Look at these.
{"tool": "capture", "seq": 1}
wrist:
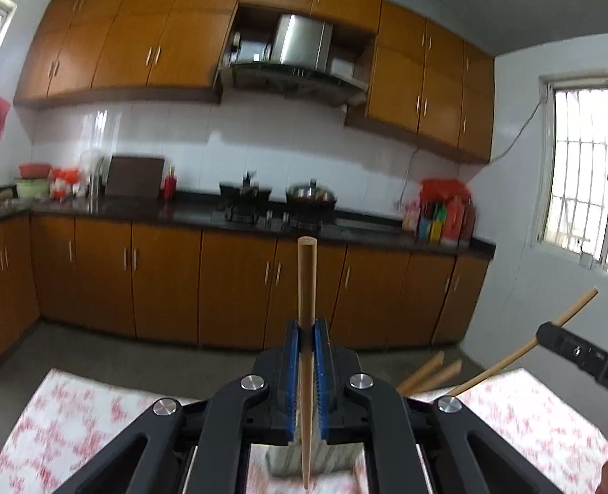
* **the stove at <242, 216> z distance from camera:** 153 cm
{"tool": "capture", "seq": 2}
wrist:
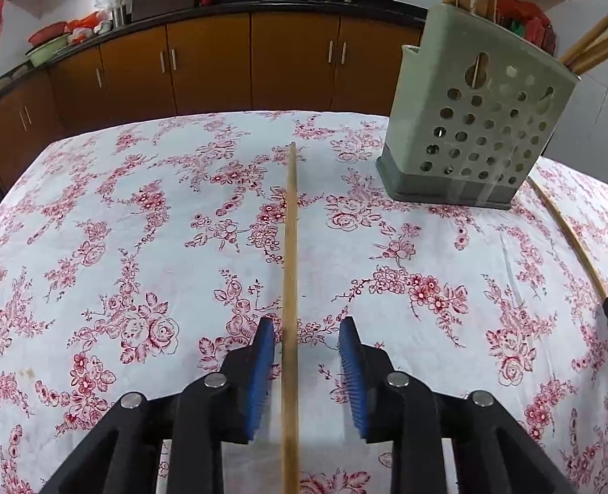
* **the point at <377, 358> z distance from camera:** 9 cm
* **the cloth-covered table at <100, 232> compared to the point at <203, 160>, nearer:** the cloth-covered table at <100, 232>
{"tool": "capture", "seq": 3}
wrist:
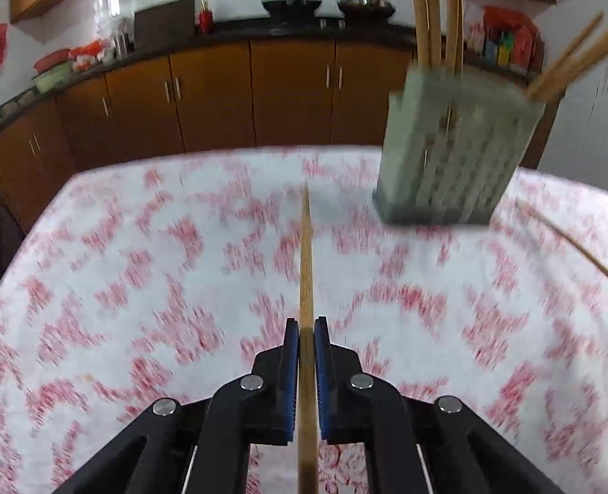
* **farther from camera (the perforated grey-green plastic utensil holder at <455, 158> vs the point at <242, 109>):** the point at <242, 109>
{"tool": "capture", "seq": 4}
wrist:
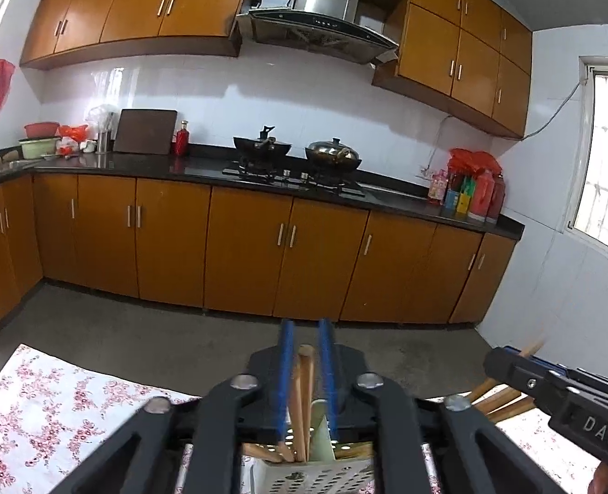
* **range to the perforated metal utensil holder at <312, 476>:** 19 cm
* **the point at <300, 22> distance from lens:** 108 cm
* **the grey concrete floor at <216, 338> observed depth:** 134 cm
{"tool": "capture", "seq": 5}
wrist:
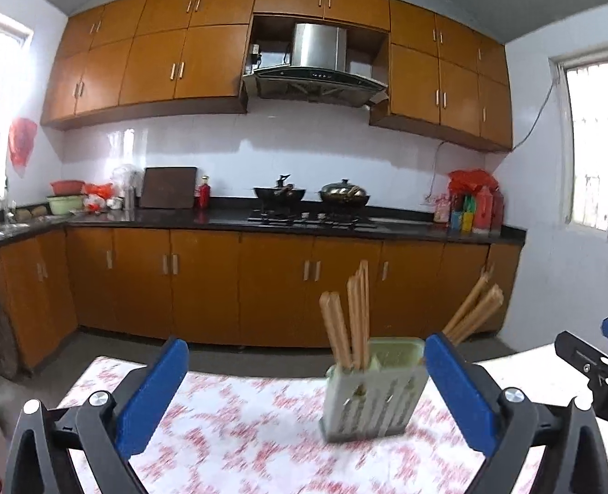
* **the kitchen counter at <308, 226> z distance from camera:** 149 cm
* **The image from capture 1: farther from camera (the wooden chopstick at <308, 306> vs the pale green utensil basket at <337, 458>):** the pale green utensil basket
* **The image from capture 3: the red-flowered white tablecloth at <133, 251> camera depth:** 22 cm
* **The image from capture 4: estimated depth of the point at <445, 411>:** 6 cm
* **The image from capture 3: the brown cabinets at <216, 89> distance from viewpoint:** 113 cm
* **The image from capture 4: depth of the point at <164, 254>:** 130 cm
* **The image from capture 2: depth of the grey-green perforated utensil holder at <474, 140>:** 16 cm
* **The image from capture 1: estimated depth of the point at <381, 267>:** 158 cm
